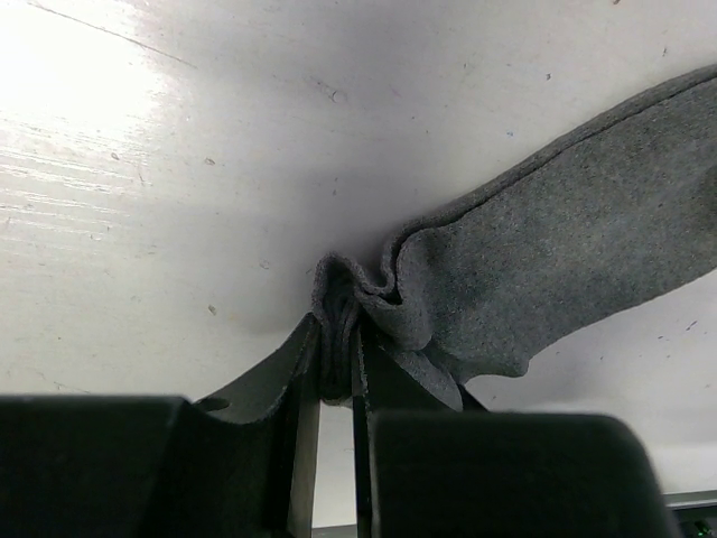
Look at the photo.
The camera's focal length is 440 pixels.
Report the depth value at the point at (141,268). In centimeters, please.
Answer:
approximately 12.7 cm
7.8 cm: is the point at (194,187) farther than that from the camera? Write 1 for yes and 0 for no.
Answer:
1
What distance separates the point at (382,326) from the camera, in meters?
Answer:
approximately 0.142 m
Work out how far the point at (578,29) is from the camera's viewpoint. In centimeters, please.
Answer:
approximately 11.2 cm
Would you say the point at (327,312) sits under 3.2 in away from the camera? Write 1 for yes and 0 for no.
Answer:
0
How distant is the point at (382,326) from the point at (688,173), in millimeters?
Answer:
approximately 114 mm
